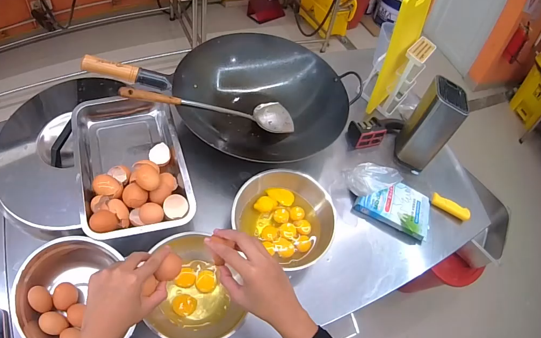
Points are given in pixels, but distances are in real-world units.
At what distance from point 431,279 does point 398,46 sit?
90.7 cm

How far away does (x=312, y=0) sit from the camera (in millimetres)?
2439

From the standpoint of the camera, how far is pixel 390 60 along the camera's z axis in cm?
75.0

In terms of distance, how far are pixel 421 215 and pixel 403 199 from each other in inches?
2.40

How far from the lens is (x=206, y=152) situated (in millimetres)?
712

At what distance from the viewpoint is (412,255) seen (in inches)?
27.55

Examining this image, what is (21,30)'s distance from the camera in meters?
1.827

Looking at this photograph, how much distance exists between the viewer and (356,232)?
0.737 m

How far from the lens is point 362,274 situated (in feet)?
2.151

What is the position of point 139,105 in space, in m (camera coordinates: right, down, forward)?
(-0.290, -0.145, 0.692)

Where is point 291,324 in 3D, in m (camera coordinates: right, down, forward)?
(0.036, 0.191, 0.383)

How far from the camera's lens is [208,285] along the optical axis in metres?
0.573

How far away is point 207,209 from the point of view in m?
0.698

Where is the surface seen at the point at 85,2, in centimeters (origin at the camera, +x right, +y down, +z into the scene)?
(-126.4, -123.3, 190.5)
